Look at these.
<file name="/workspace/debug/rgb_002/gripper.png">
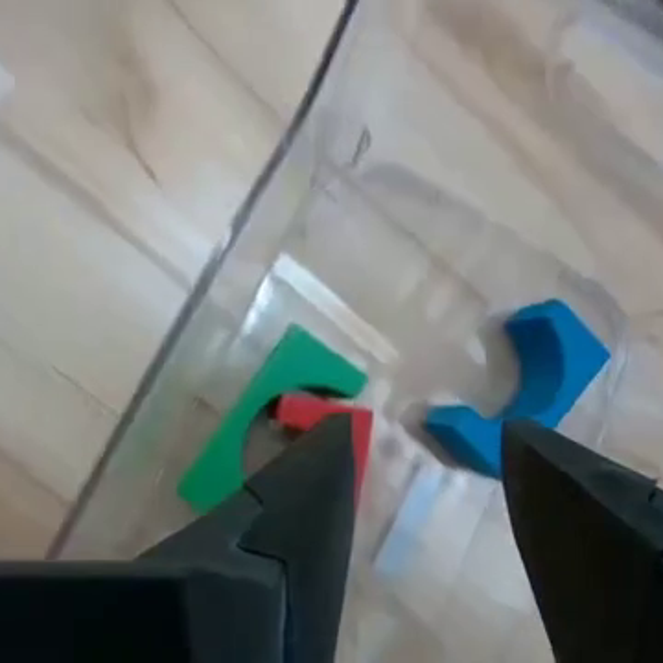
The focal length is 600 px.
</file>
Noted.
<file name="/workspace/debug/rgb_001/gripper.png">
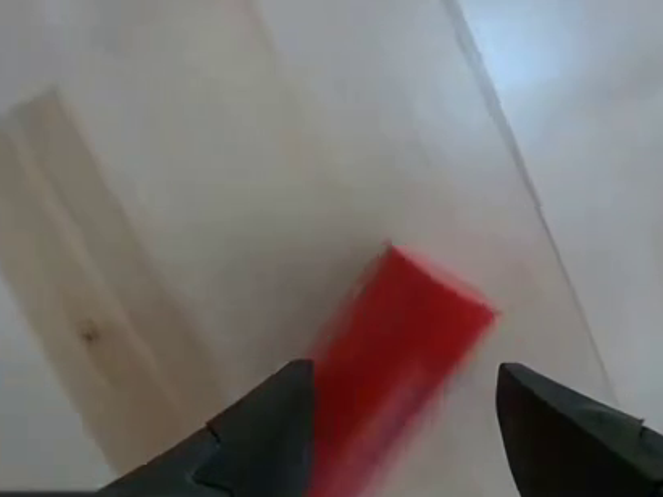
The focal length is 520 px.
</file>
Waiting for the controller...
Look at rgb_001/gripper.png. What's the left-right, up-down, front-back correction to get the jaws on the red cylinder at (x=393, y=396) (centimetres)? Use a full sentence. My fingers reach the red cylinder at (x=393, y=396) once I move 0.5 cm to the left, 0.4 cm down and 0.1 cm forward.
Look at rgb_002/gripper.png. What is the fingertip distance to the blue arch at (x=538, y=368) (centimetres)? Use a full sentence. The distance from the fingertips to the blue arch at (x=538, y=368) is 12.4 cm.
